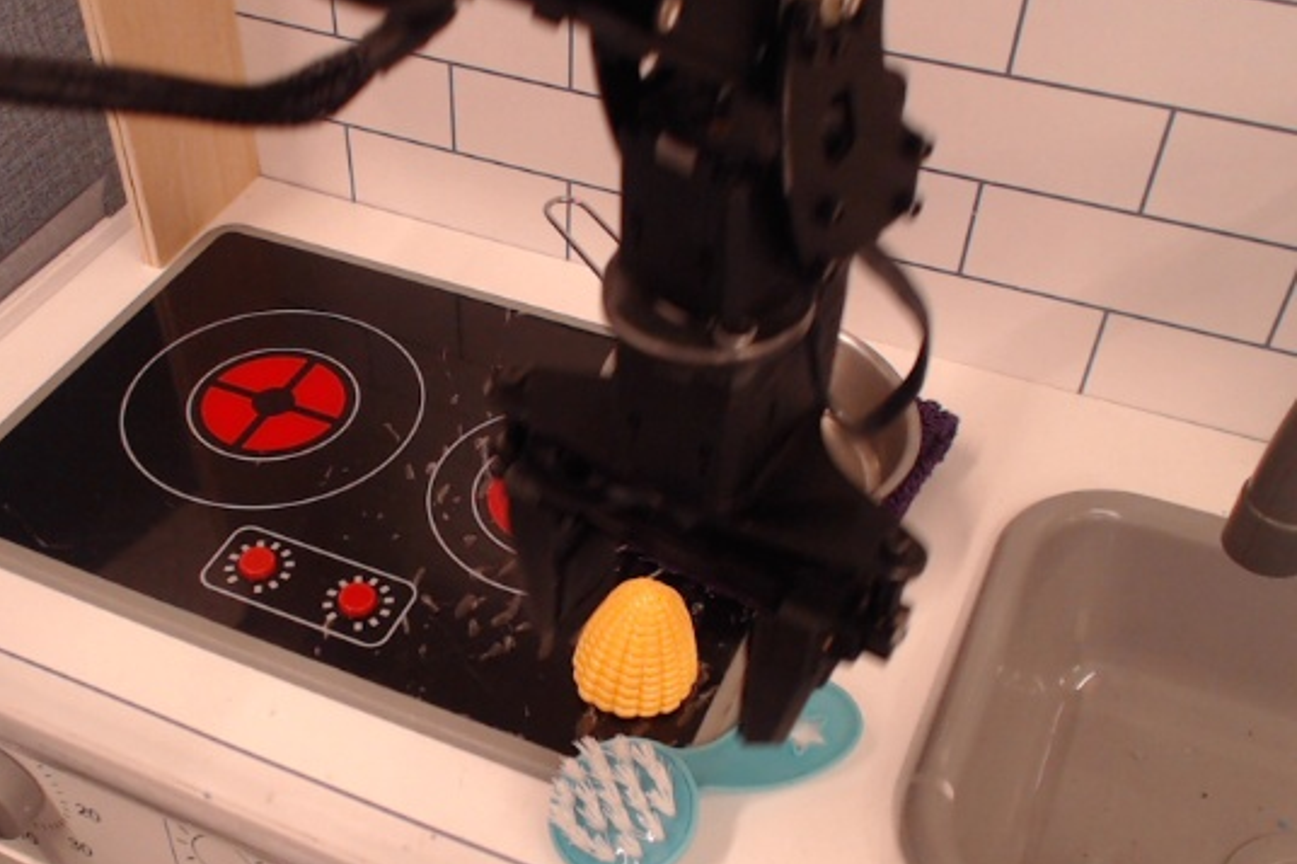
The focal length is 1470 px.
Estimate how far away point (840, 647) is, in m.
0.332
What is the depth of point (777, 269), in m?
0.264
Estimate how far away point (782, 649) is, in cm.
30.7
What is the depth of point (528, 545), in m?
0.340
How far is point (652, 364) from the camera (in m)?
0.283
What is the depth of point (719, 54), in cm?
21.0
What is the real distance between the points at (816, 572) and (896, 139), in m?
0.089
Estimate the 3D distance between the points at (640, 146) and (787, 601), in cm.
9.9
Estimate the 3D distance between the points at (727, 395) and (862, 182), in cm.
4.6
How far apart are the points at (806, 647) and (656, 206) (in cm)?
9.8
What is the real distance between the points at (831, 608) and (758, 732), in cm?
4.6
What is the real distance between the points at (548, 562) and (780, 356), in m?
0.081
